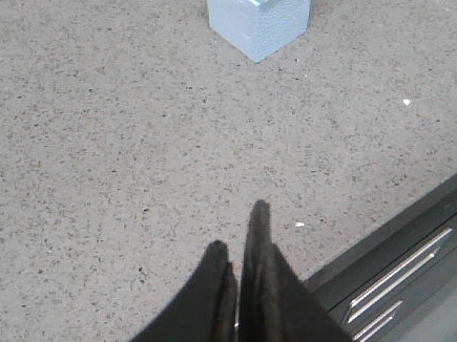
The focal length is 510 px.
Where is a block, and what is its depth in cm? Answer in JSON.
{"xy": [260, 27], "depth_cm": 39.2}
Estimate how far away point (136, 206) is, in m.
0.345
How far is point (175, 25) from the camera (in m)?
0.448
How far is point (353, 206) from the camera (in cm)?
34.4
